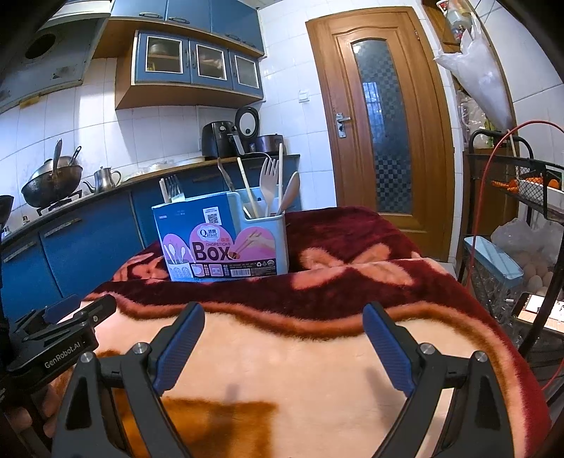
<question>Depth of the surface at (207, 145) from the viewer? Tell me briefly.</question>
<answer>Maybe 1.212 m.</answer>
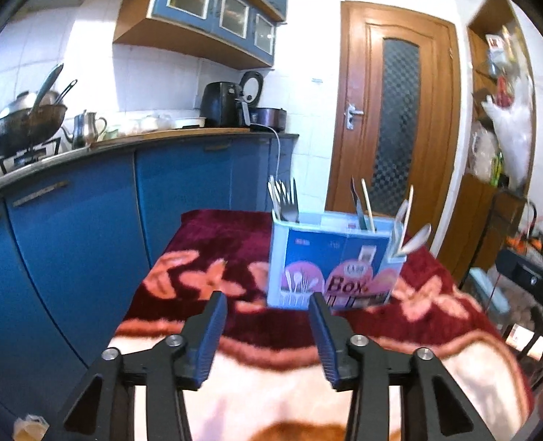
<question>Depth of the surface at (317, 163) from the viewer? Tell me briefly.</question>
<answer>Maybe 1.574 m.</answer>
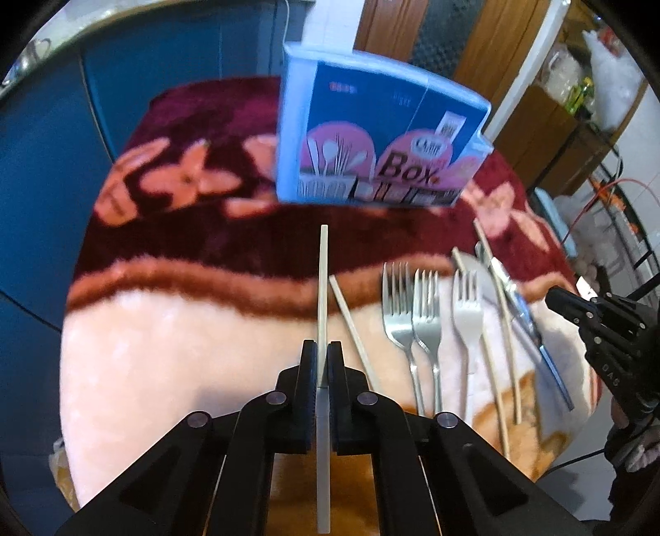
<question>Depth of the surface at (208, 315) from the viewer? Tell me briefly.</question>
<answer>Maybe 0.144 m.</answer>
